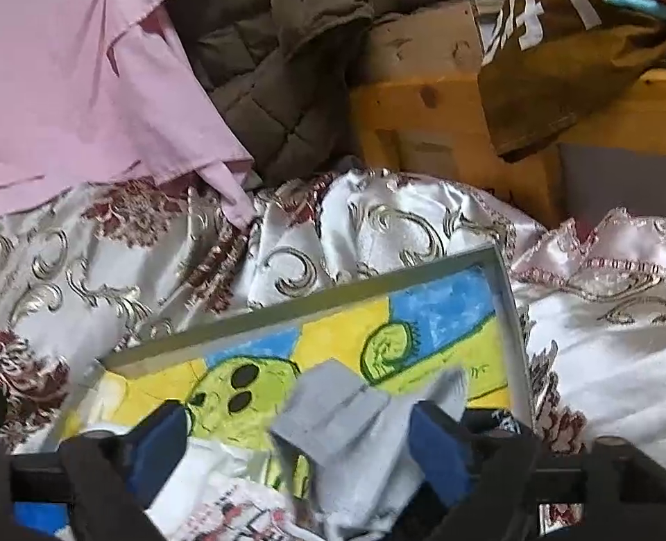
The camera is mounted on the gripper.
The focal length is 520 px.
Q1. How far away from the viewer does point [661, 119] sit?
a) 13.4 cm b) 27.8 cm
A1. b)

Q2. which one closer to camera, point [125, 291] or point [309, 318]?
a) point [125, 291] b) point [309, 318]
A2. b)

Q3. Is point [663, 175] nearer to the camera than point [508, 129], or the other way round?
a) point [663, 175] b) point [508, 129]
A3. a)

